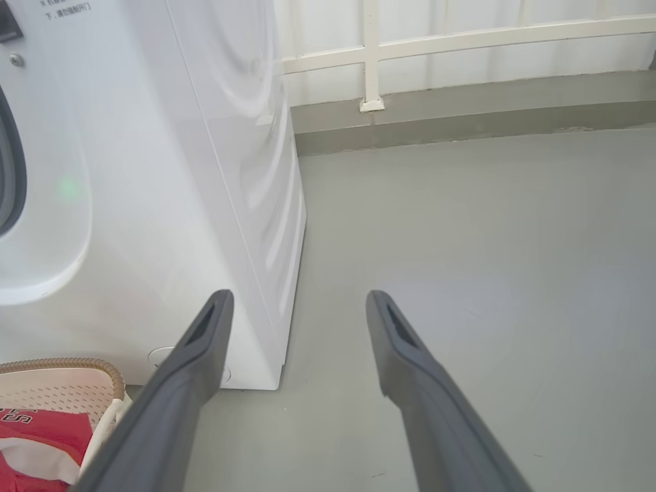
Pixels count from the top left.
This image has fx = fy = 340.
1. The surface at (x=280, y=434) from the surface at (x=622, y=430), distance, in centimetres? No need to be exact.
approx. 36 centimetres
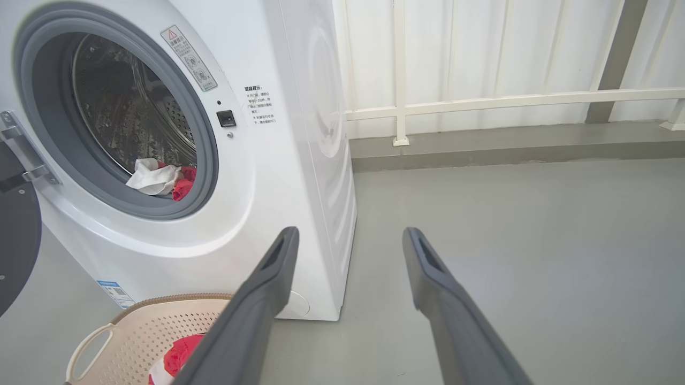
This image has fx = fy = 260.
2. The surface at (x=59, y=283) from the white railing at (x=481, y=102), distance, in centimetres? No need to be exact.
approx. 155 centimetres
